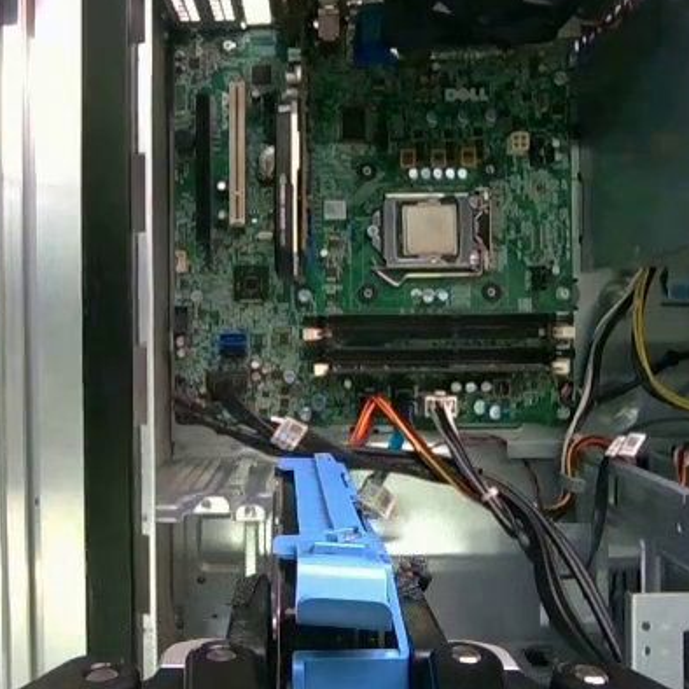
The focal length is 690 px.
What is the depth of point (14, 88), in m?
0.44
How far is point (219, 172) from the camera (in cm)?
42.0
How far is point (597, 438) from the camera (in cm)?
39.2
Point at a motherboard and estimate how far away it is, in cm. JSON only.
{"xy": [375, 203], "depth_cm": 42.0}
